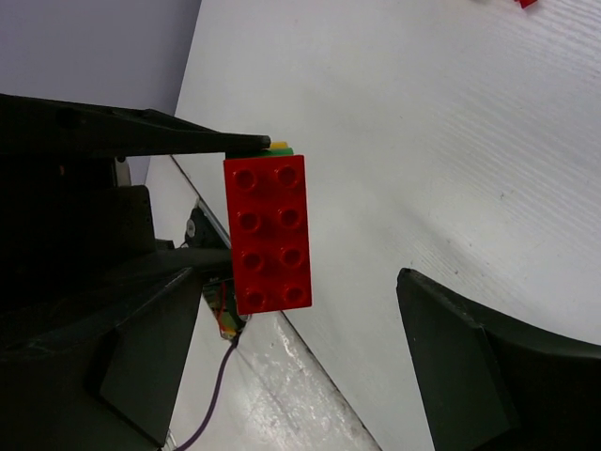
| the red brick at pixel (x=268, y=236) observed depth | 0.148 meters |
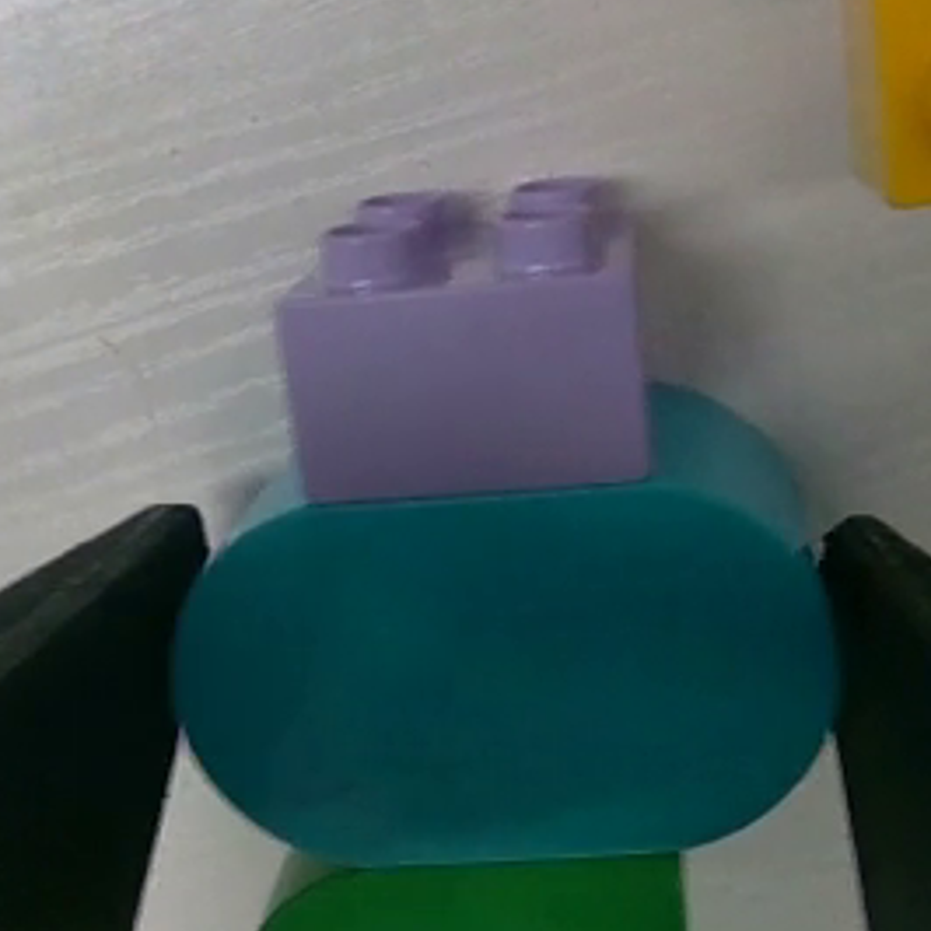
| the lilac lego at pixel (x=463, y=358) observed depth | 0.117 meters |
